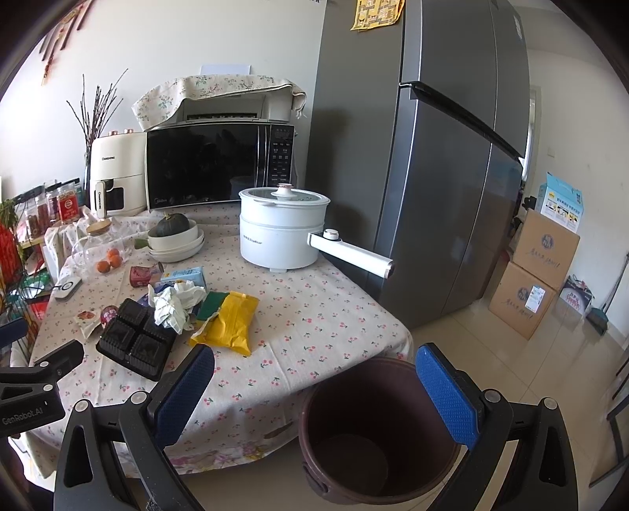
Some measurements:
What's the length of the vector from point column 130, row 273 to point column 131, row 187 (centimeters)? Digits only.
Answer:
36.6
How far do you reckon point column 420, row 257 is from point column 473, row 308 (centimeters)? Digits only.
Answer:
68.8
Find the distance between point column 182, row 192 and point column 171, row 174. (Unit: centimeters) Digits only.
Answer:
6.8
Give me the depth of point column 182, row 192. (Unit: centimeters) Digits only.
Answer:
60.2
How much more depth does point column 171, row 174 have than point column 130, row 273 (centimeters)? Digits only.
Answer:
12.3
